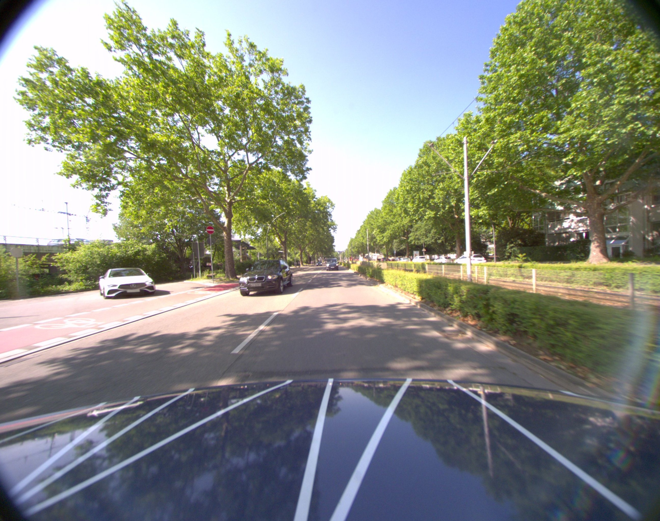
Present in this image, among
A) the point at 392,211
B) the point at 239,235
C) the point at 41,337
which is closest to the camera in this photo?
the point at 41,337

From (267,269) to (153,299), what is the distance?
5.67 m

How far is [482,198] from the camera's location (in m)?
28.5

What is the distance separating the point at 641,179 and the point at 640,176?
182 cm

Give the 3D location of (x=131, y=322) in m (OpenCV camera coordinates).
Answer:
(-6.24, 1.85, 7.23)

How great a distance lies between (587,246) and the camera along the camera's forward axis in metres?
23.9

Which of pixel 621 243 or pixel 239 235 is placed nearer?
pixel 621 243

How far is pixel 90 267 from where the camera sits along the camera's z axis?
59.6ft

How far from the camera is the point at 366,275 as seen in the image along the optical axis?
1819 centimetres

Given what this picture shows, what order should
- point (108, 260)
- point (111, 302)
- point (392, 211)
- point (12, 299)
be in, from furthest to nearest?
point (392, 211), point (108, 260), point (12, 299), point (111, 302)

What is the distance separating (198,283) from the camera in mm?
18516

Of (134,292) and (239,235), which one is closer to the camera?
(134,292)

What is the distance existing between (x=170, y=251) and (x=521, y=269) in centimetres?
3606

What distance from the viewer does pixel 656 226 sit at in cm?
2431

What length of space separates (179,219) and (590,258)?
4087 cm

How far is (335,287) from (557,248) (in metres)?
31.0

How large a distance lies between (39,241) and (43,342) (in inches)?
868

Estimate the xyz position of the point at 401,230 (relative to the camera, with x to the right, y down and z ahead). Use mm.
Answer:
(20975, -9762, 69175)

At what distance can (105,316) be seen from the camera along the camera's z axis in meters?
7.69

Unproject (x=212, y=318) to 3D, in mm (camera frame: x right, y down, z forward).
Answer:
(-3749, 1746, 7297)

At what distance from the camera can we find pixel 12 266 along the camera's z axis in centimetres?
1418

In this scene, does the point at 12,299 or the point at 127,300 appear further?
the point at 12,299

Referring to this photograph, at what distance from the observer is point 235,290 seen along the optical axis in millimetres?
14696
